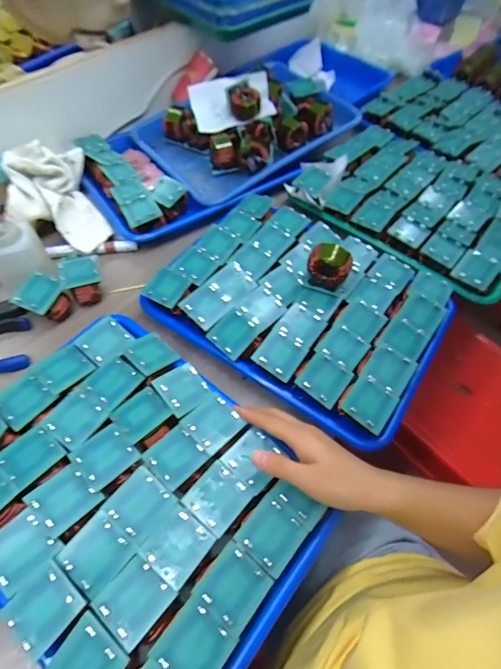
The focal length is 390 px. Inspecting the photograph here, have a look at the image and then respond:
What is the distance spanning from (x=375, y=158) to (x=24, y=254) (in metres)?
0.56

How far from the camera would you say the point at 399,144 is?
0.69 meters

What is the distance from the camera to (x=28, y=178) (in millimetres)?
542

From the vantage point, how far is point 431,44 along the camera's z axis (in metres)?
1.20

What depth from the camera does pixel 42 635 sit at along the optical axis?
27.6 cm

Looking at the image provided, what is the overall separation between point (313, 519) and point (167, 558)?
120 mm

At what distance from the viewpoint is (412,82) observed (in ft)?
2.96

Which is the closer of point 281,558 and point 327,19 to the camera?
point 281,558

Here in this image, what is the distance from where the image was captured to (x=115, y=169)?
0.58m

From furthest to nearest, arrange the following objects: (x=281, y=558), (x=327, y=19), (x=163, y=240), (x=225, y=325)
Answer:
(x=327, y=19) → (x=163, y=240) → (x=225, y=325) → (x=281, y=558)

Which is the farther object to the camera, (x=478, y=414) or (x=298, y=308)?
(x=478, y=414)

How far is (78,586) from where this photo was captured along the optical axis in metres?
0.29

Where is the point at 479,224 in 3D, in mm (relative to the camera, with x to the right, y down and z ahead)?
(371, -178, 629)

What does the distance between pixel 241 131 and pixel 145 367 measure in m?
0.46

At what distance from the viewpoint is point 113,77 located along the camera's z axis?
687 millimetres

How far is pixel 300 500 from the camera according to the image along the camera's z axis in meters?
0.32

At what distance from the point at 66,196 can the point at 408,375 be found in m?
0.53

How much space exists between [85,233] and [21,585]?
41.5 centimetres

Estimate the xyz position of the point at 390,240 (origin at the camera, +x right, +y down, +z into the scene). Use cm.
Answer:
(20.2, -13.5, 55.9)

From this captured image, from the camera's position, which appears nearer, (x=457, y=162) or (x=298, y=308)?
(x=298, y=308)

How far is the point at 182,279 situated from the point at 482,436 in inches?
25.74

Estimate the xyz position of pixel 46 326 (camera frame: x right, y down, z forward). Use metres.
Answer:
(-0.257, -0.010, 0.488)

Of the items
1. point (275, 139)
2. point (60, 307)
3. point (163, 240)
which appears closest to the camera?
point (60, 307)
